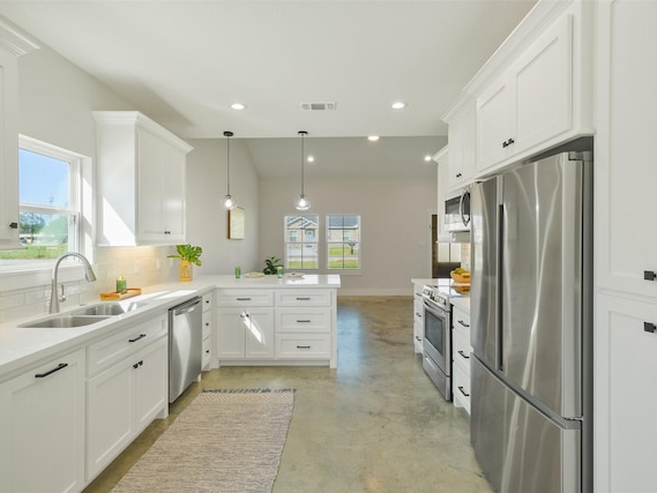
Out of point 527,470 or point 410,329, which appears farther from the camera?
point 410,329

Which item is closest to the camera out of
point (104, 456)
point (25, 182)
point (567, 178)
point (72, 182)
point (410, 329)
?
point (567, 178)

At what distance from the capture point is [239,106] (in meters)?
3.41

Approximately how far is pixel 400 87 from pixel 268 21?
1281 mm

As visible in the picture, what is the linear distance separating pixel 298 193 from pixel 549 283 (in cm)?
792

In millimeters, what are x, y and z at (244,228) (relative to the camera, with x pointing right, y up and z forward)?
(-1726, 380, 7295)

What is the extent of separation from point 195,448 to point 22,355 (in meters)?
1.31

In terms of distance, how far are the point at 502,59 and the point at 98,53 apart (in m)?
2.64

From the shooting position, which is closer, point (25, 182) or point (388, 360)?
point (25, 182)

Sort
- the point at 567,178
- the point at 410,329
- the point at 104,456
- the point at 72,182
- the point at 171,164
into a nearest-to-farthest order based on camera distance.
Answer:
the point at 567,178 → the point at 104,456 → the point at 72,182 → the point at 171,164 → the point at 410,329

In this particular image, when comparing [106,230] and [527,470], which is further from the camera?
[106,230]

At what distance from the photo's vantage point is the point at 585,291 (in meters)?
1.37

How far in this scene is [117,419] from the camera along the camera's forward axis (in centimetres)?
212

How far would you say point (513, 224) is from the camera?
1.72 metres

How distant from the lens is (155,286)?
3715mm

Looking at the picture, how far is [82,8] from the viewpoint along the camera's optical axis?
79.1 inches

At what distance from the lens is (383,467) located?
7.18 feet

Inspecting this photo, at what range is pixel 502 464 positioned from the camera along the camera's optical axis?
1.81 meters

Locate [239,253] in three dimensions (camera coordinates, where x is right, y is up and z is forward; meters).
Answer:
(-1.74, -0.13, 6.99)

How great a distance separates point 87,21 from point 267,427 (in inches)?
114

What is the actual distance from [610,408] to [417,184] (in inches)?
315

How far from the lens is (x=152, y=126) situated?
3.13 metres

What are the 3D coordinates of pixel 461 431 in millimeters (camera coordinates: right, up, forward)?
(961, -1337, 2583)
